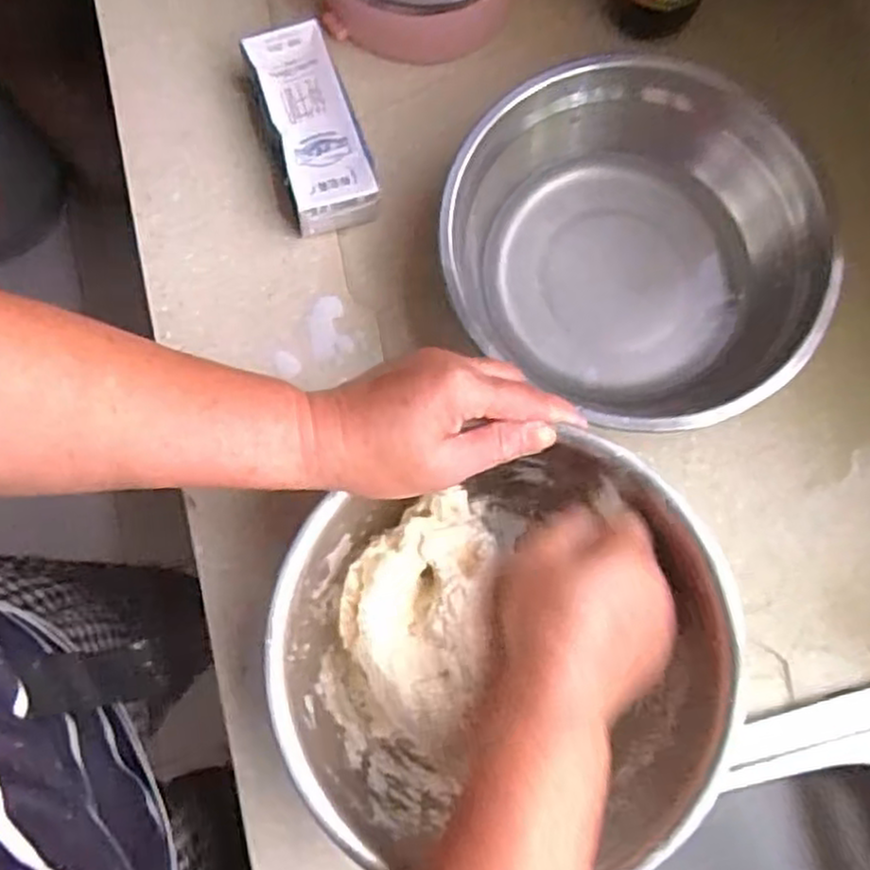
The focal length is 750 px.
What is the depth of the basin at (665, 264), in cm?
47.0
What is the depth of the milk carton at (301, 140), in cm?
49.9
